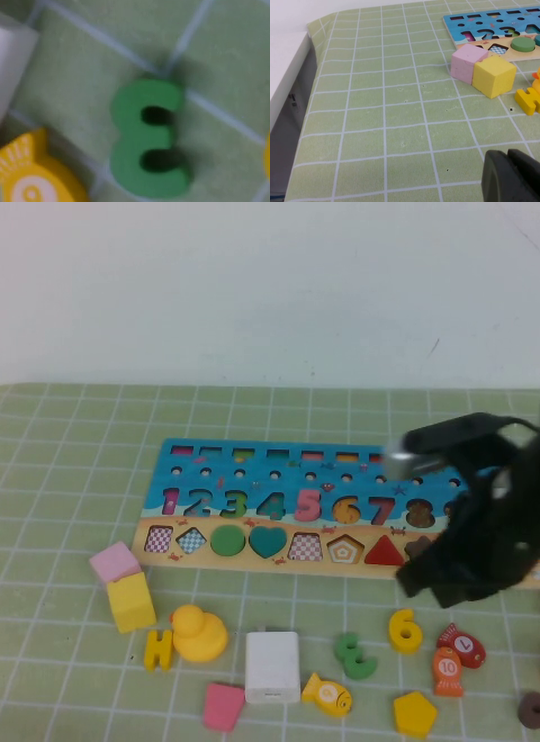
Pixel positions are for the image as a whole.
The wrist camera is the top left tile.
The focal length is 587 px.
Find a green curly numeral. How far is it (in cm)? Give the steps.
Position in the image: (148, 139)
Endpoints: (151, 78), (151, 198)
Span in pixels = 198 - 78 = 120 px
True span ~ 4.0 cm
Distance from the camera = focal length * true span / span in pixels = 587 * 4.0 / 120 = 19.6 cm
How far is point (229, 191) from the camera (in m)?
0.201
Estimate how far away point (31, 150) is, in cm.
19.6
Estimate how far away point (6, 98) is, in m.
0.197
